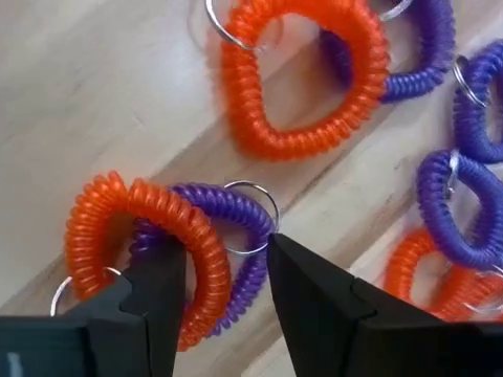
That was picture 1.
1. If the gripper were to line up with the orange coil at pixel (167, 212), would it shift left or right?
left
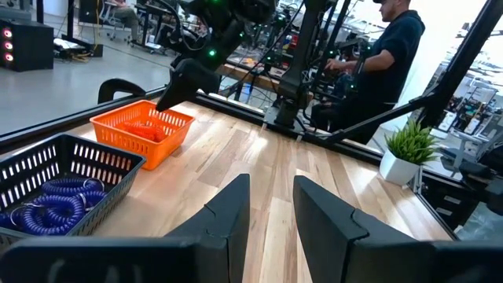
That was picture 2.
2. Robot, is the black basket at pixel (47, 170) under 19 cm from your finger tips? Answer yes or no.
no
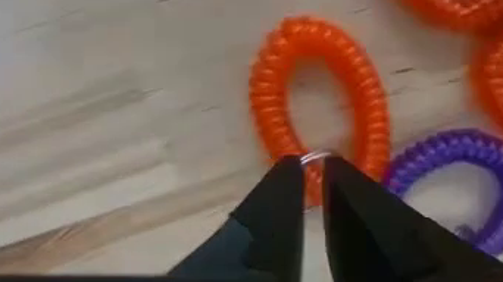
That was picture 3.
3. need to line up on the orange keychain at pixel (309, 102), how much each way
0.1 cm left; 0.8 cm up
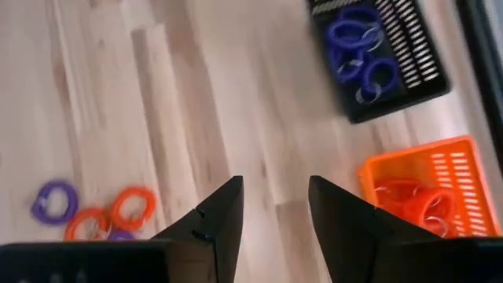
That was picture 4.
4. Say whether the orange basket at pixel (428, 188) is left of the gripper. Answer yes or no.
no
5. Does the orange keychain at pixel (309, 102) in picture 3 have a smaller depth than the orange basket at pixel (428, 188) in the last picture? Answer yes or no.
yes
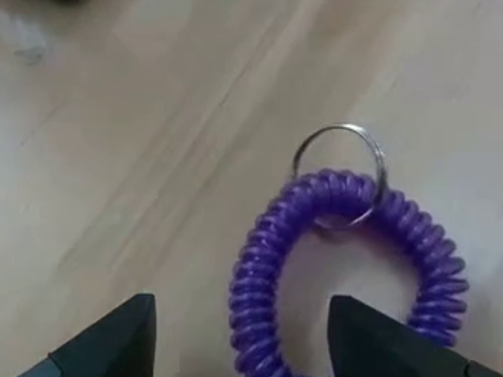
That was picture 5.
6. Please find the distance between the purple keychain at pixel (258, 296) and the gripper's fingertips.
about 0.9 cm
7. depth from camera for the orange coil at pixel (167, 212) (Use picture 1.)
about 9.0 cm
